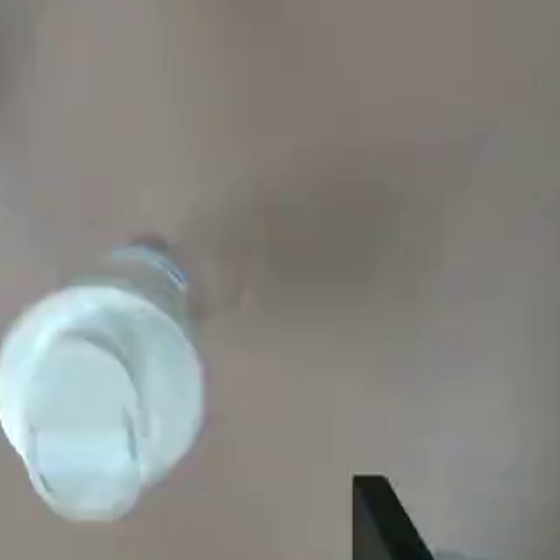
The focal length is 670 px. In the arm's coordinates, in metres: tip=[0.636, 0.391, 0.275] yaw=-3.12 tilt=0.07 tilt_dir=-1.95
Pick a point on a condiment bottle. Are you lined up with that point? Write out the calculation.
Condiment bottle: pixel (101, 389)
Going straight down, the gripper lands at: (168, 388)
Error right in the picture ≈ -0.022 m
Error up in the picture ≈ 0.004 m
Picture right, in the arm's axes = (cos(yaw), sin(yaw)) = (cos(-3.12), sin(-3.12)) = (-1.000, -0.022)
Picture up, in the arm's axes = (-sin(yaw), cos(yaw)) = (0.022, -1.000)
Move = error right · picture right + error up · picture up = -0.022 · (-1.000, -0.022) + 0.004 · (0.022, -1.000) = (0.022, -0.004) m
New position = tip + move = (0.636, 0.391) + (0.022, -0.004) = (0.658, 0.387) m
Length of the move = √(0.022² + (-0.004)²) = 0.022 m
Lined up (within 0.02 m)? 0.022 ≥ 0.02, so no
